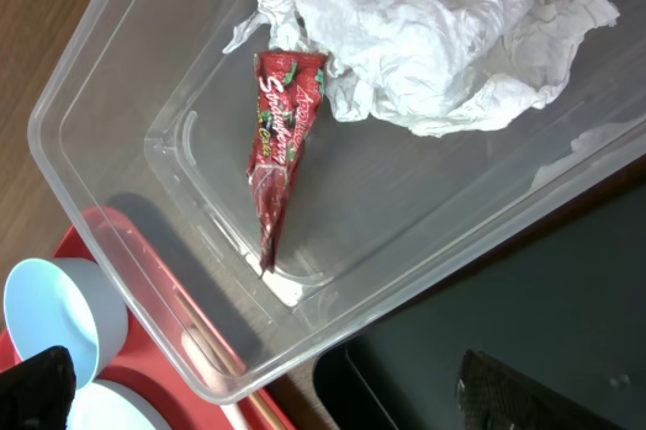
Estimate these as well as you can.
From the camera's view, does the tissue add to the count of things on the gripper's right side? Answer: Yes
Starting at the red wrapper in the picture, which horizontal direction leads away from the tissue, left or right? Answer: Left
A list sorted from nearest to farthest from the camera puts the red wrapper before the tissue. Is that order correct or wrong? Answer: Wrong
